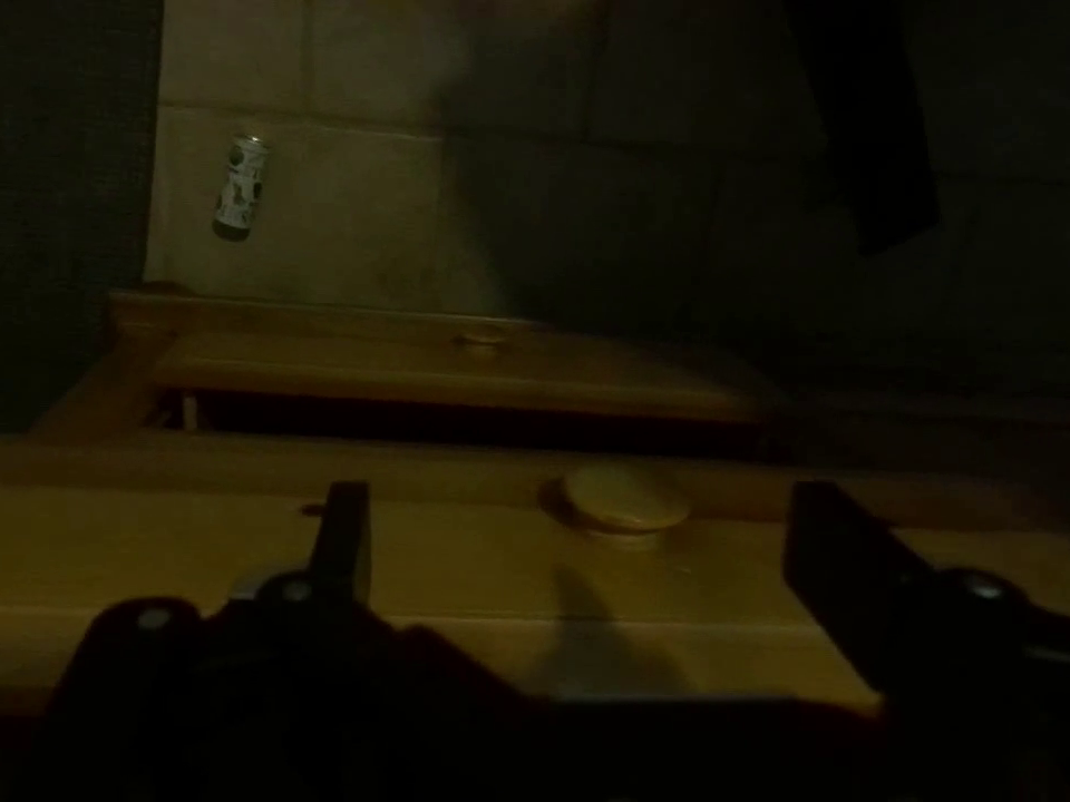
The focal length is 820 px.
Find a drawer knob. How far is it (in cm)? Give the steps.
Location: (624, 497)
Endpoints: (562, 484), (674, 525)
Span in the image = √((674 − 562)² + (525 − 484)²) = 119 px
Physical span ≈ 4.0 cm
Depth = focal length × physical span ÷ span in the image = 820 × 4.0 ÷ 119 = 27.6 cm
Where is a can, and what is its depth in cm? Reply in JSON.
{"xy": [241, 185], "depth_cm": 83.1}
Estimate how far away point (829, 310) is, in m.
0.908
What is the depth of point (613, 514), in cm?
27.3
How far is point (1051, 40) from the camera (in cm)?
81.2
